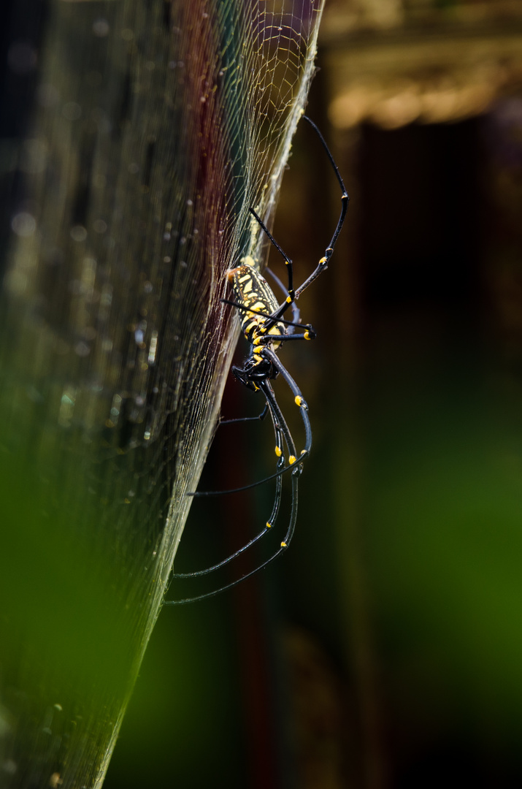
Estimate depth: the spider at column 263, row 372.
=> Close to 251 mm.
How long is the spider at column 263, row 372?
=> 140 mm, roughly.
